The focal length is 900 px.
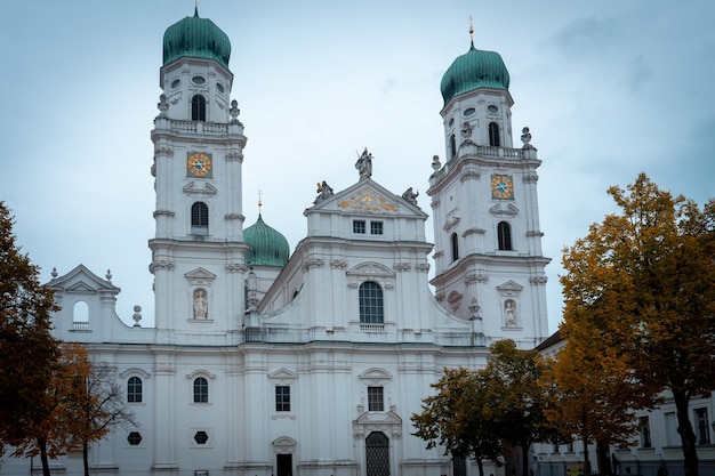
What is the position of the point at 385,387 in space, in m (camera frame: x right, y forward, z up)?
(1.76, 56.66, -9.41)

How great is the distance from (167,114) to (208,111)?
9.08 ft

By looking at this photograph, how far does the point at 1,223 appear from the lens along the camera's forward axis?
27.1m

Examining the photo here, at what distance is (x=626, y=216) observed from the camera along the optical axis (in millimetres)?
31422

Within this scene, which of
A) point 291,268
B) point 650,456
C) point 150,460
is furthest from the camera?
point 291,268

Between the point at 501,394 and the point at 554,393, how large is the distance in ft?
11.8

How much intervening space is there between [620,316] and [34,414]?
733 inches

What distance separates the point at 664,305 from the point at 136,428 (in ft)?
113

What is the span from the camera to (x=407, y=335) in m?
57.6

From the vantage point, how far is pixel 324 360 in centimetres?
5566

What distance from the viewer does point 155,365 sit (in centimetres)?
5425

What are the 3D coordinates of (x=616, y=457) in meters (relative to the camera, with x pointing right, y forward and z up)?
(13.08, 45.56, -11.09)

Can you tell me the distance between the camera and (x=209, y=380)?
182ft

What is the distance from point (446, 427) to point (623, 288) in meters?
17.5

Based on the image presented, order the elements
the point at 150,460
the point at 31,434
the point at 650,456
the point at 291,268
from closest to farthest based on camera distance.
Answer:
the point at 31,434, the point at 650,456, the point at 150,460, the point at 291,268

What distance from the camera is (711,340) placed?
29078mm

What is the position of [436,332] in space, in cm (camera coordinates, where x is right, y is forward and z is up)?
(522, 5928, -624)

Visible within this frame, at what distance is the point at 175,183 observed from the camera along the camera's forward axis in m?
58.0

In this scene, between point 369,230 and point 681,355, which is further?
point 369,230

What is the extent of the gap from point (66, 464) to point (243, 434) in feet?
33.6

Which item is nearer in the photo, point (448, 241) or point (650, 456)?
point (650, 456)

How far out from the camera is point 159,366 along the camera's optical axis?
54188mm

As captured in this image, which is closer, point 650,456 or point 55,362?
point 55,362
